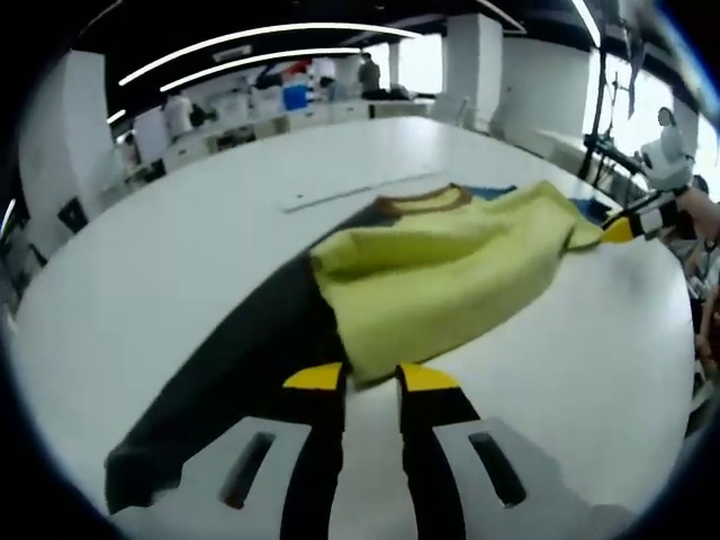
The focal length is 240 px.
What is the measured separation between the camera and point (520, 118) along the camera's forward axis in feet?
10.136

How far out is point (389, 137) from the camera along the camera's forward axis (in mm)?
577

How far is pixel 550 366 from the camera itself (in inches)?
4.76

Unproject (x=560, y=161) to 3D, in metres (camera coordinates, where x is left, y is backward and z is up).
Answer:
(-1.556, -1.330, 0.841)

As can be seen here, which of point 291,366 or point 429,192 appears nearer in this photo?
point 291,366

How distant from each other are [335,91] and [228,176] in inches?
156.65

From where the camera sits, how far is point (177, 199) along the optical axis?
14.28 inches

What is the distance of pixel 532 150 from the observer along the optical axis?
3195 mm

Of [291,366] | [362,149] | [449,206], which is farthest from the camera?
[362,149]

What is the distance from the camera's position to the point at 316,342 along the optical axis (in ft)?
0.474

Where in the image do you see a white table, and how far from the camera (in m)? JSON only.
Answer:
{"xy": [168, 271], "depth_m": 0.203}

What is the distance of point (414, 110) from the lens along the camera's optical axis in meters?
2.450

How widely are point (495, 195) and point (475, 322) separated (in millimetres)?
240

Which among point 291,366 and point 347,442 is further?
point 291,366

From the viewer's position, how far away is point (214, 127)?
1.590 meters

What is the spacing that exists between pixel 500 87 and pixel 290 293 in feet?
15.695

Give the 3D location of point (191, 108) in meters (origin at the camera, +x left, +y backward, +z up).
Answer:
(4.317, -3.643, 3.819)

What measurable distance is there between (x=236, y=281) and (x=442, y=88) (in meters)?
5.086

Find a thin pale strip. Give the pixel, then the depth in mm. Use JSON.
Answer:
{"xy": [350, 191], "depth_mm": 313}
